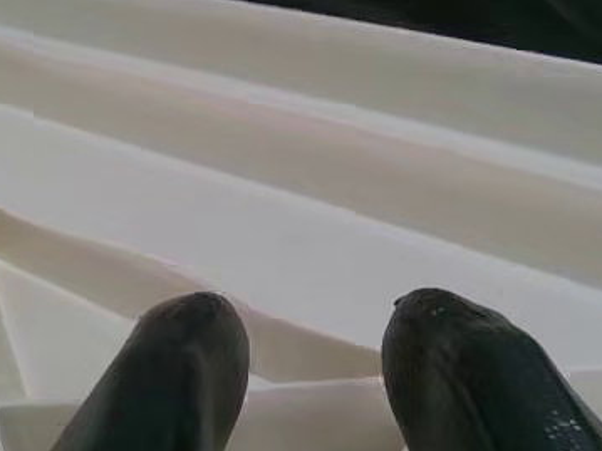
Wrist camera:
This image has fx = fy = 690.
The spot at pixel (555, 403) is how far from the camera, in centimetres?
6.7 centimetres
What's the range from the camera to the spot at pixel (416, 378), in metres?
0.082 metres
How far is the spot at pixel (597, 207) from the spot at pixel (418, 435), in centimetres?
8.9 centimetres
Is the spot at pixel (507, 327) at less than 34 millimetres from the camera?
no
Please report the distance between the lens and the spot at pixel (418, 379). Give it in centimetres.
8.2 centimetres
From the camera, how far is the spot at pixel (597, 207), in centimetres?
15.4 centimetres
